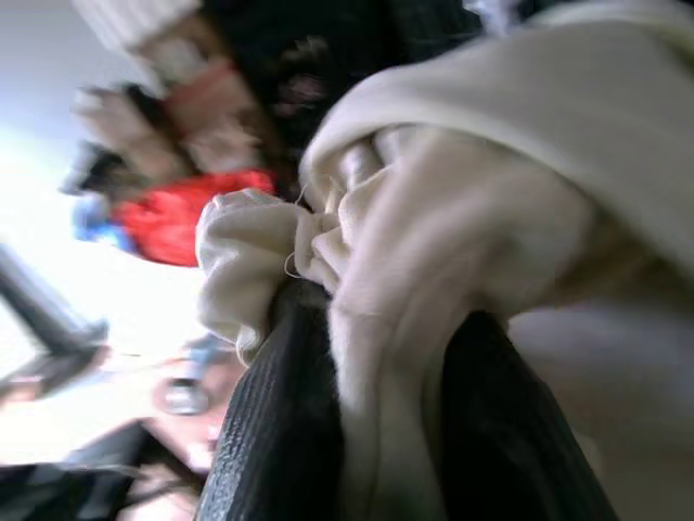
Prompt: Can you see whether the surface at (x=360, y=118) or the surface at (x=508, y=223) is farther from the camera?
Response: surface at (x=360, y=118)

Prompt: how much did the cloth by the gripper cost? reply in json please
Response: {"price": null, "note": "can't tell the price from a photo"}

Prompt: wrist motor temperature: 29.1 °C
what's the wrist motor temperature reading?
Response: 29.1 °c

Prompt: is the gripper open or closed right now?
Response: it's partly open, with fabric bunched up between and around its two black fingers.

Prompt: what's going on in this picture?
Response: a gripper with two black ribbed fingers is up against some cream fabric, with a blurry, cluttered room behind it that has something bright red in it.

